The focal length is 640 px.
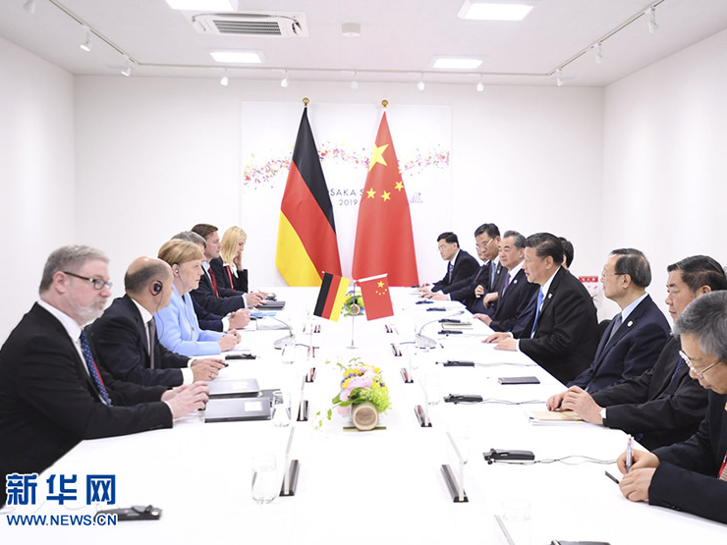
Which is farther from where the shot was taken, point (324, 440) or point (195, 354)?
point (195, 354)

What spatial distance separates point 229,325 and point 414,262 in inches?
165

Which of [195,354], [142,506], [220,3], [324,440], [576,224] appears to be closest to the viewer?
[142,506]

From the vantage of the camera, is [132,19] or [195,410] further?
[132,19]

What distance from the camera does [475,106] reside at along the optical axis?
8507 millimetres

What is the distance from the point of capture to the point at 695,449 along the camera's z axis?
2.10 metres

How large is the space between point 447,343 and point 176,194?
539 centimetres

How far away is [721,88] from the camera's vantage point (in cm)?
594

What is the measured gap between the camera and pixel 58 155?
7.85 m

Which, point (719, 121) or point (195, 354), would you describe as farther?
point (719, 121)

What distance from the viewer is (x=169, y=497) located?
180 cm

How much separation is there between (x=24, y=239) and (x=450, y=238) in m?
4.67

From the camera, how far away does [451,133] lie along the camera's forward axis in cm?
850

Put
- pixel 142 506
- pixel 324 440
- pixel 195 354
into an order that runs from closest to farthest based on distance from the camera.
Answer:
pixel 142 506 < pixel 324 440 < pixel 195 354

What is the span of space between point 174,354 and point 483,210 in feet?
19.6

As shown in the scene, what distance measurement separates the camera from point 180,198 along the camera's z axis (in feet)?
27.6

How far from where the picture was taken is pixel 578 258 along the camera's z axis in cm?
876

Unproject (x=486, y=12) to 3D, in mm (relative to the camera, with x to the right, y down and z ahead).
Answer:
(997, -2104, 5179)

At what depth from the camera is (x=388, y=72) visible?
307 inches

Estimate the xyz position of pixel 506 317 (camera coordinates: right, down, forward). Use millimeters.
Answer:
(1206, 381, 5402)

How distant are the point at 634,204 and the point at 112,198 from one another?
658 centimetres

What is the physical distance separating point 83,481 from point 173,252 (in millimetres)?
2098

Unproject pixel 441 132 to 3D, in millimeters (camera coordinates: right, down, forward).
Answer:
(1035, -1859, 8492)
